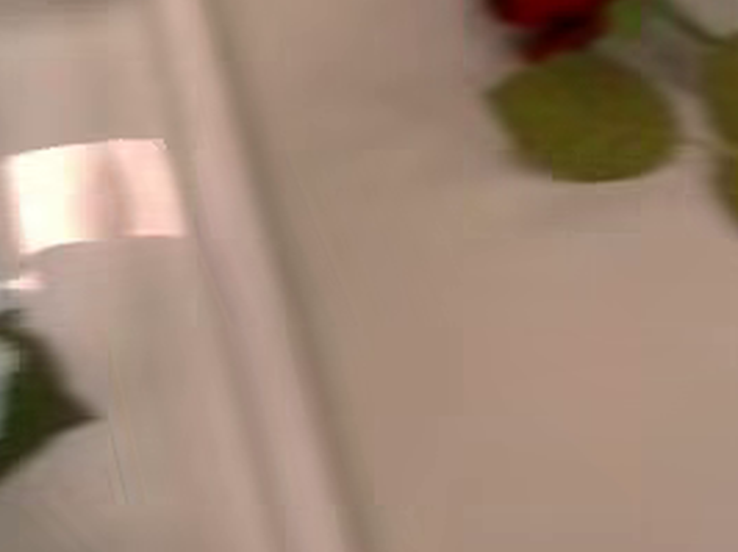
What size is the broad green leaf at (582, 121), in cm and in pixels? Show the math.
Actual size ≈ 5.2 cm
Endpoints: (524, 151), (653, 86)
Size in pixels = √((653 - 524)² + (151 - 86)²) = 144 px
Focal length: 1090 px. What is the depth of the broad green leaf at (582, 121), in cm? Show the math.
Depth = focal length × actual size / size in pixels = 1090 × 5.2 / 144 = 39.4 cm
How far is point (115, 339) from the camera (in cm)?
31.9
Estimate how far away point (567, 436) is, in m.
0.338
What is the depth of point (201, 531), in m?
0.302
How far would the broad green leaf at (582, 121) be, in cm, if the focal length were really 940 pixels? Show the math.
Depth = focal length × actual size / size in pixels = 940 × 5.2 / 144 = 33.9 cm
